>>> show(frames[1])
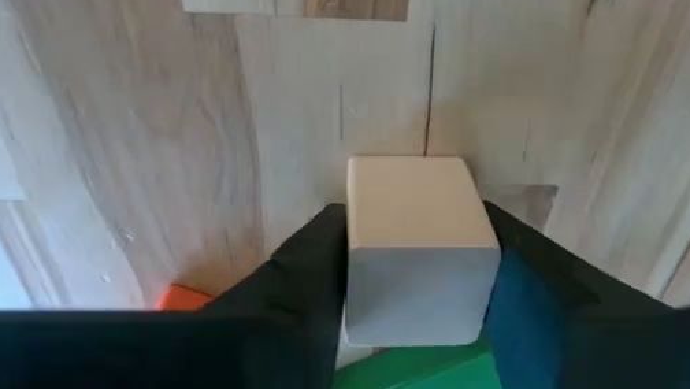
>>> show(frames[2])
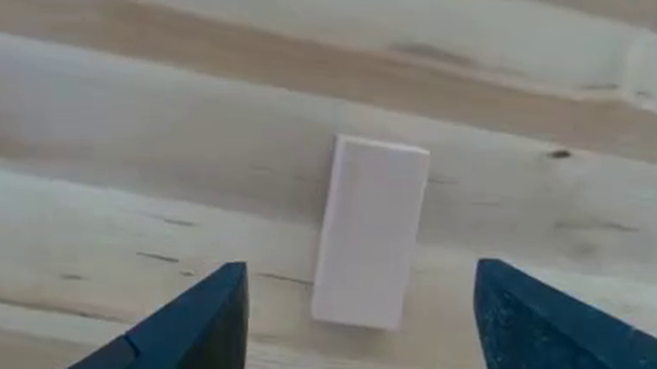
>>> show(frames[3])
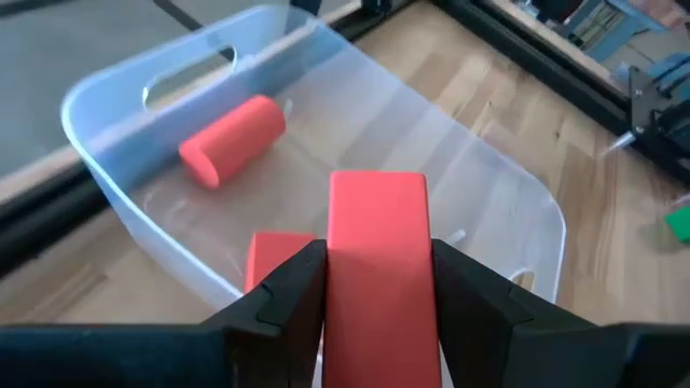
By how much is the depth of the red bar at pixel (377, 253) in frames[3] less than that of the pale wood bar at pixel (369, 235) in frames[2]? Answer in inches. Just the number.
4.3
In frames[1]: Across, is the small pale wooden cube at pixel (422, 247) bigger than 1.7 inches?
No.
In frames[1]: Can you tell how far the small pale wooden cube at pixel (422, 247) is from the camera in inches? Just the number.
3.2
